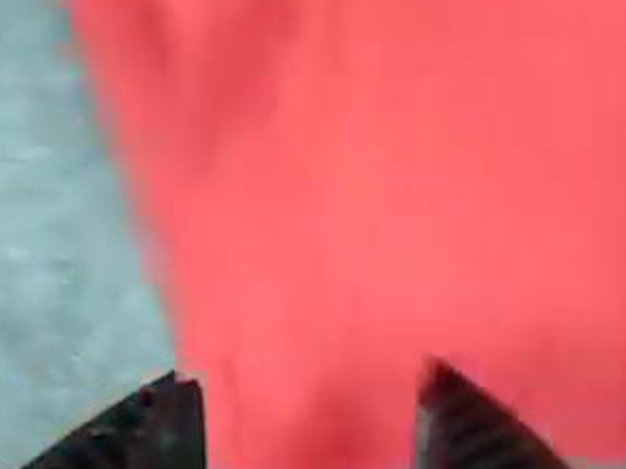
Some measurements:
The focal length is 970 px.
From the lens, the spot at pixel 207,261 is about 16.8 cm away.
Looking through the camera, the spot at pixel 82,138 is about 16.0 cm away.
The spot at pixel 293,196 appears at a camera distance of 16.5 cm.
